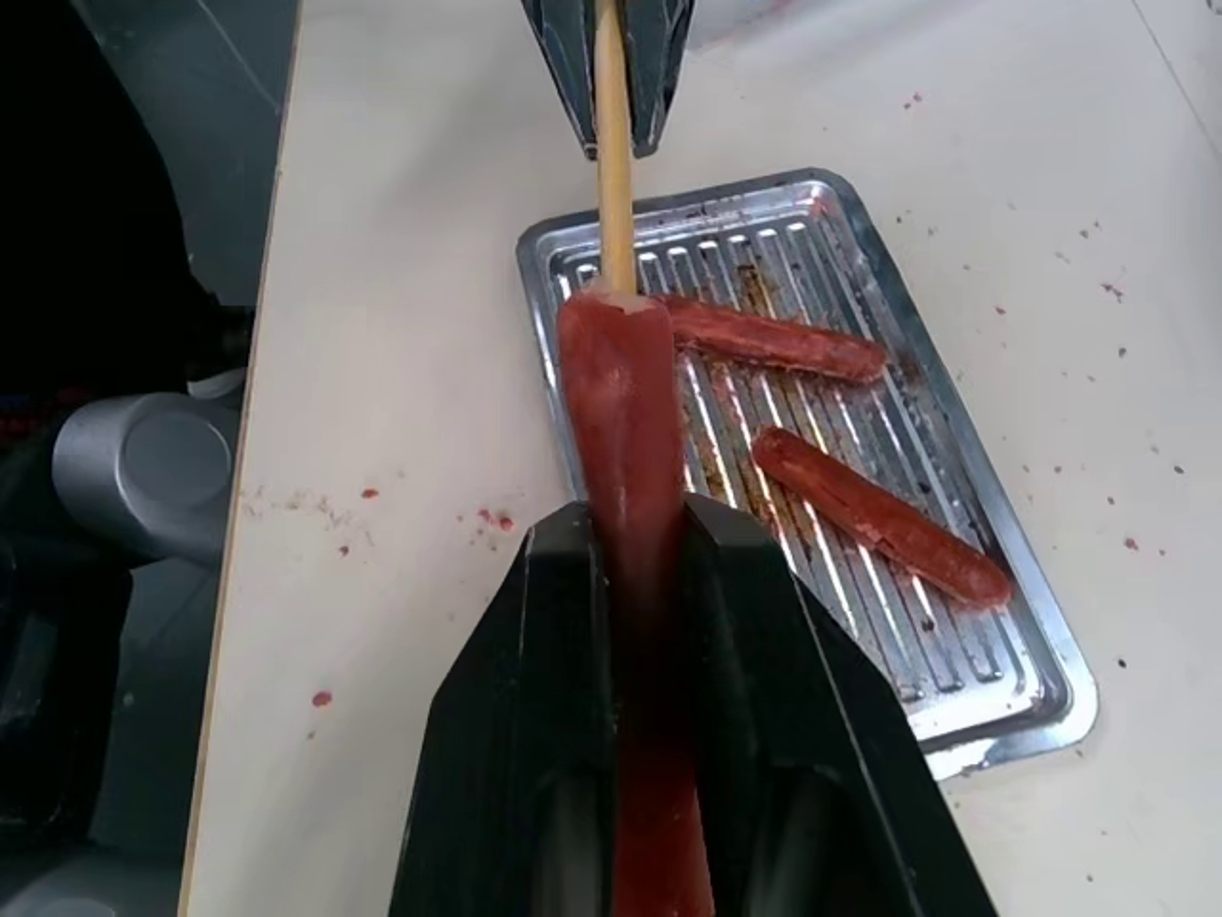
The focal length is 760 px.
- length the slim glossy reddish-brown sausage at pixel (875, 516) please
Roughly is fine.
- The longest measurement of the slim glossy reddish-brown sausage at pixel (875, 516) is around 9 centimetres.
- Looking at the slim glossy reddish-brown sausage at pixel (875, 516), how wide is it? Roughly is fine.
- The real-world width of the slim glossy reddish-brown sausage at pixel (875, 516) is close to 2 centimetres.
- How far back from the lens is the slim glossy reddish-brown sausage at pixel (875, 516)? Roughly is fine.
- Judging by eye, the slim glossy reddish-brown sausage at pixel (875, 516) is 24 centimetres from the camera.
